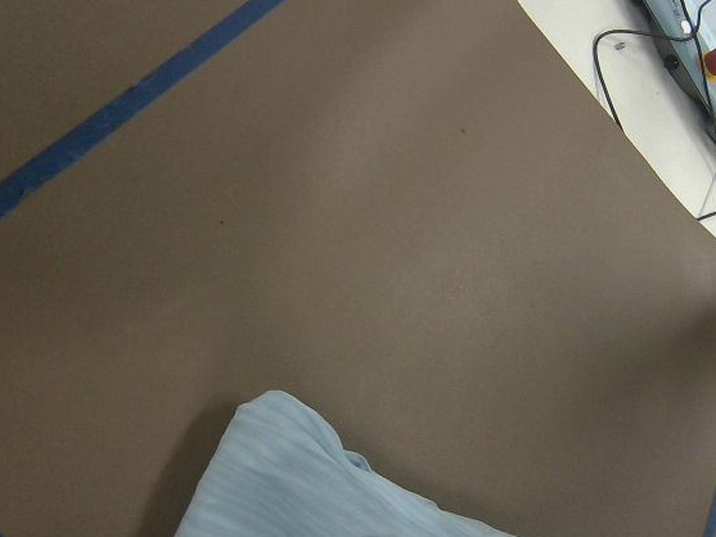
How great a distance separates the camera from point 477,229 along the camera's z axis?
1.079 ft

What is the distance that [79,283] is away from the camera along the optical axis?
22.3 centimetres

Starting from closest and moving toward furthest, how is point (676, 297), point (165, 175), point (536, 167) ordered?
point (165, 175), point (536, 167), point (676, 297)

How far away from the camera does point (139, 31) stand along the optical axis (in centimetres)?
25.8

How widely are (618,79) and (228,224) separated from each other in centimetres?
51.7

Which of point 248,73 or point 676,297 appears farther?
point 676,297

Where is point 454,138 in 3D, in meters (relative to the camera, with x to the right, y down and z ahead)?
(0.054, -0.073, 0.336)

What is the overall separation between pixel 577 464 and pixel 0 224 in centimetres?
29.7

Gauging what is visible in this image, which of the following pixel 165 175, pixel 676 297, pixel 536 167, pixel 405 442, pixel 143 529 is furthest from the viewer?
pixel 676 297

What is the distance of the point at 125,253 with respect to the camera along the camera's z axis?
0.234 metres

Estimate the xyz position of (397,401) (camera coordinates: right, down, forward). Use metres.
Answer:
(0.019, 0.062, 0.279)

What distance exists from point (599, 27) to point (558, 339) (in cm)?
42.9

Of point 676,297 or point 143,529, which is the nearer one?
point 143,529

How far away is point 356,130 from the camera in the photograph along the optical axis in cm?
30.3

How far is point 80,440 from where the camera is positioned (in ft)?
0.696

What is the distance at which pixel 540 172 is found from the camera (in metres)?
0.365

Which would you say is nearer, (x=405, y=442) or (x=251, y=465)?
(x=251, y=465)

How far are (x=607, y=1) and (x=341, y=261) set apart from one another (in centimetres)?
53.5

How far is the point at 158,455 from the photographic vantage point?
0.223 metres

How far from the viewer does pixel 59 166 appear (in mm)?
229

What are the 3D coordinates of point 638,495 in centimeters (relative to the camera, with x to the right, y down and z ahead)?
(15.9, 12.9, 34.2)

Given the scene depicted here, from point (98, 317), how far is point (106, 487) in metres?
0.061

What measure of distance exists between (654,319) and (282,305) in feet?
0.845
